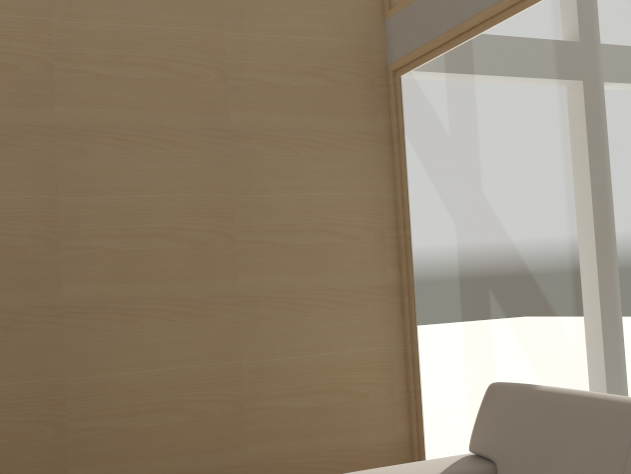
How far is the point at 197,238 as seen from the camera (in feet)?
17.3

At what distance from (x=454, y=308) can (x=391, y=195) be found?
97 cm

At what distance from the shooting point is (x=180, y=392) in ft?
17.0

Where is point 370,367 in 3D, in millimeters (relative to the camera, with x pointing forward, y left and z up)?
(5627, -354, -829)

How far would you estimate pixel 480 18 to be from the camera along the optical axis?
15.7 feet

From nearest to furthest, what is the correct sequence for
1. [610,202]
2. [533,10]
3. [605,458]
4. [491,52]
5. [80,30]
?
1. [605,458]
2. [610,202]
3. [533,10]
4. [491,52]
5. [80,30]

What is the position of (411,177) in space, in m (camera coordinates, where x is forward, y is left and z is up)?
(5.64, -0.62, 0.38)

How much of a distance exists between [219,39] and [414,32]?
121 centimetres

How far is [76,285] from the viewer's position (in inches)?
198

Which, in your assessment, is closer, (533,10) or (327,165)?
(533,10)

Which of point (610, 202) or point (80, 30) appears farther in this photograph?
point (80, 30)

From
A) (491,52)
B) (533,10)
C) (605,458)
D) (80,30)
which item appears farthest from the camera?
(80,30)

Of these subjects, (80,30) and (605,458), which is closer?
(605,458)

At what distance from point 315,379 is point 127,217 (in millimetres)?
1501

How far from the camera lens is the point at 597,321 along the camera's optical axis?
3.99m

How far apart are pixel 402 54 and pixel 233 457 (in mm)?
2702

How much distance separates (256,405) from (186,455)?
1.61 feet

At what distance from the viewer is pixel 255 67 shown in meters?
5.50

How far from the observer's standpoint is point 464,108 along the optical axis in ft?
16.5

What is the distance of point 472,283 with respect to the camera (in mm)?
4991

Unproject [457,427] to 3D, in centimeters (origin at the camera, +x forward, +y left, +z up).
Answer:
(520, -84, -113)

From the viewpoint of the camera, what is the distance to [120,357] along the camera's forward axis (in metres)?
5.07

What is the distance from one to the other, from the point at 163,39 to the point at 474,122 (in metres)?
1.91
